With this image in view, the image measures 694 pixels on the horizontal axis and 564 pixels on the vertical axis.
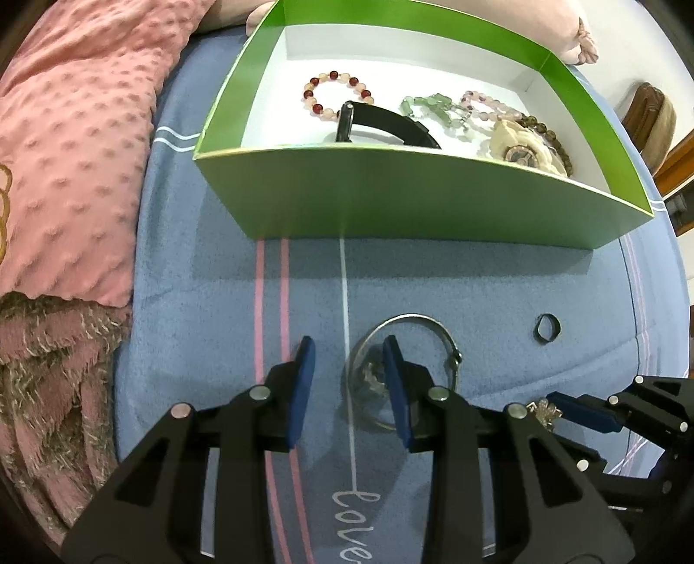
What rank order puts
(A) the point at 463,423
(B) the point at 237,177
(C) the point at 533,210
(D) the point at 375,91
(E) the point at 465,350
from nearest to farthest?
(A) the point at 463,423 < (B) the point at 237,177 < (C) the point at 533,210 < (E) the point at 465,350 < (D) the point at 375,91

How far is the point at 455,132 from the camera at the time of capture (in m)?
0.170

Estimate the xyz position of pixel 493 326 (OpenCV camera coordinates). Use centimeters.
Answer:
(8.5, 2.9, 13.6)

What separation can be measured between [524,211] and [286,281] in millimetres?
128

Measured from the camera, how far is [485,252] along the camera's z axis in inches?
5.82

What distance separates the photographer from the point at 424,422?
0.069 metres

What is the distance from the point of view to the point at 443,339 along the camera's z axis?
0.437 ft

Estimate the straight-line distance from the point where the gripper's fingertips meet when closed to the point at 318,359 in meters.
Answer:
0.015

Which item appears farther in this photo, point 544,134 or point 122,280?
point 544,134

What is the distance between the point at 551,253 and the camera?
0.151 m

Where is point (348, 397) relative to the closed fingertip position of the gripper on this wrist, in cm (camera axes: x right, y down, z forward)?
(0.1, 2.5, -0.7)

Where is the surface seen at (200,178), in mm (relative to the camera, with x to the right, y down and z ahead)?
(-98, -65, 151)

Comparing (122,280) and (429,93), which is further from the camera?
(429,93)

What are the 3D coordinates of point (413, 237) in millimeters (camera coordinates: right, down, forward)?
(37, -22, 144)

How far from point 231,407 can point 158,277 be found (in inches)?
4.19

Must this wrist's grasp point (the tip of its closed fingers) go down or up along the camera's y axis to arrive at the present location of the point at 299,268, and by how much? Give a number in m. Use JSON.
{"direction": "up", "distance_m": 0.039}

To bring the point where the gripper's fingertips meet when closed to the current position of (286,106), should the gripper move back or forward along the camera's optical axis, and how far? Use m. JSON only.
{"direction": "forward", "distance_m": 0.037}

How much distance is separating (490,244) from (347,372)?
0.114m

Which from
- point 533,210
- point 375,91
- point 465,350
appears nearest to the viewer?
point 533,210

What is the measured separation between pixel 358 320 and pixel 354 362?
21 millimetres

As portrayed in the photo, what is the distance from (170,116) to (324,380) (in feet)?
0.754

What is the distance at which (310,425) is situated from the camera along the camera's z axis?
0.118 metres

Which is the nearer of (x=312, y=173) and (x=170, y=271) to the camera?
(x=312, y=173)

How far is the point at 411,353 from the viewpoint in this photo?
0.131 metres

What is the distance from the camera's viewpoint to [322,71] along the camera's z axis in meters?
0.183

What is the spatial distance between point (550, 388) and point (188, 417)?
19.6 centimetres

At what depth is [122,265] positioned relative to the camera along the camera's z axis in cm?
11.5
